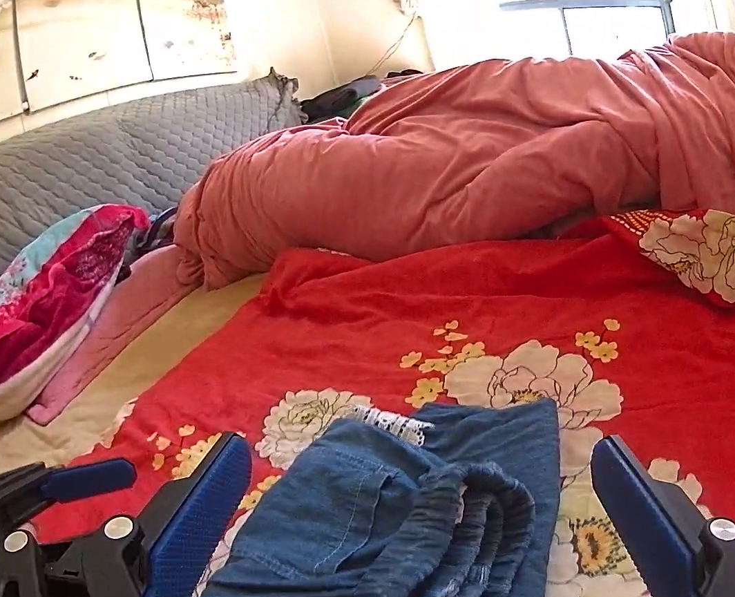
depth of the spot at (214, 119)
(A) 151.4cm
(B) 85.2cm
A
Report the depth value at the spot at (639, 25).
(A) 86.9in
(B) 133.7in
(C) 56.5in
A
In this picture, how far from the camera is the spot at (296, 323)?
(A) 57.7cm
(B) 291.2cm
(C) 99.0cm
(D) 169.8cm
A
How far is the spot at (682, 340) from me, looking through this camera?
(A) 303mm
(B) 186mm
A
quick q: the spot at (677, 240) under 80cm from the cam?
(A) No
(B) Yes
B
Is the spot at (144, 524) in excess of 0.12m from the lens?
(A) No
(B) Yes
A
